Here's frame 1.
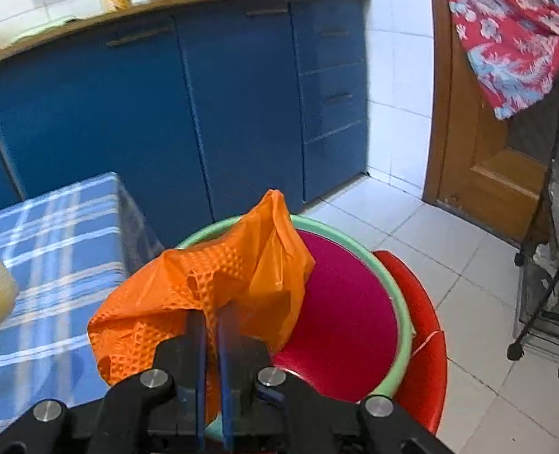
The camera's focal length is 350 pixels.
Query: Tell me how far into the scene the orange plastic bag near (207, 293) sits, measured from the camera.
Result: 107 millimeters.
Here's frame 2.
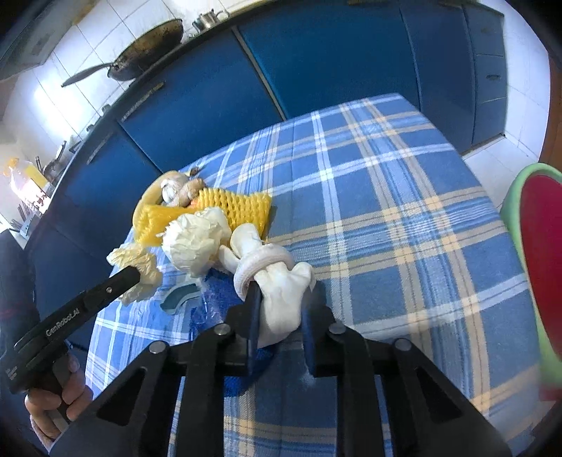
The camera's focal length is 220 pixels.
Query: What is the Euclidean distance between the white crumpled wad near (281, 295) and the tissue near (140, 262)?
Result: 155 millimeters.
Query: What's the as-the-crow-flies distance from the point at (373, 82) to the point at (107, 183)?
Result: 868 millimeters.
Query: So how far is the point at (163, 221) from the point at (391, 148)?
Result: 232 millimeters.
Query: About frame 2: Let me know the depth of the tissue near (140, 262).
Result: 181 millimeters.
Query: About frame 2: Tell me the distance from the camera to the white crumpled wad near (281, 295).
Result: 111 millimeters.
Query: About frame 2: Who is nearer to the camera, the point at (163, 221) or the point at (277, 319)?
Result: The point at (277, 319).
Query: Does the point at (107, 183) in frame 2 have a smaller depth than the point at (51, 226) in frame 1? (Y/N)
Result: N.
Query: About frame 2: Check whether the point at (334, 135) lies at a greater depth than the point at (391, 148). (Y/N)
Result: Y.
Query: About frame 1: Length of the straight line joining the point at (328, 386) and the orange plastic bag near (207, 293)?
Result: 406 millimeters.
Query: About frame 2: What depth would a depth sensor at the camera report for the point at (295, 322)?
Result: 112 millimeters.
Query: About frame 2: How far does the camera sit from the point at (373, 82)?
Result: 463 millimeters.
